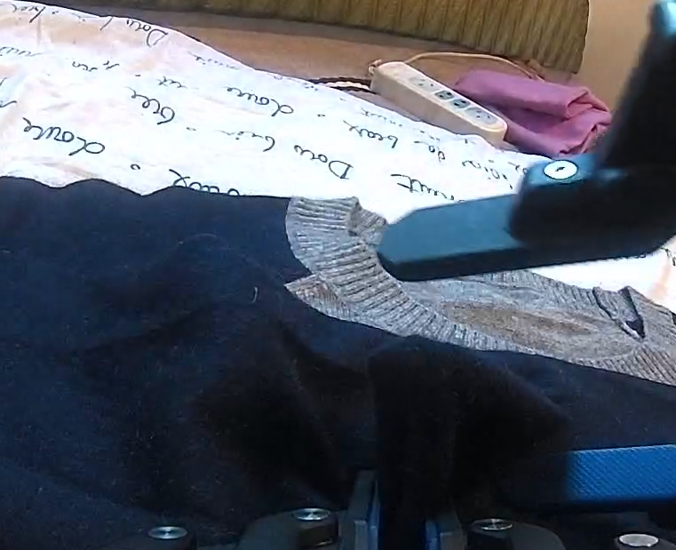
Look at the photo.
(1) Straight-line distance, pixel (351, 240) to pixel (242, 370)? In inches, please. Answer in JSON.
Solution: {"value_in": 4.9}
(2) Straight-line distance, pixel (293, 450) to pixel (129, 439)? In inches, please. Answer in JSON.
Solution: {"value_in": 1.6}
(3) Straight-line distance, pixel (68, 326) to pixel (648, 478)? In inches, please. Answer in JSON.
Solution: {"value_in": 6.4}
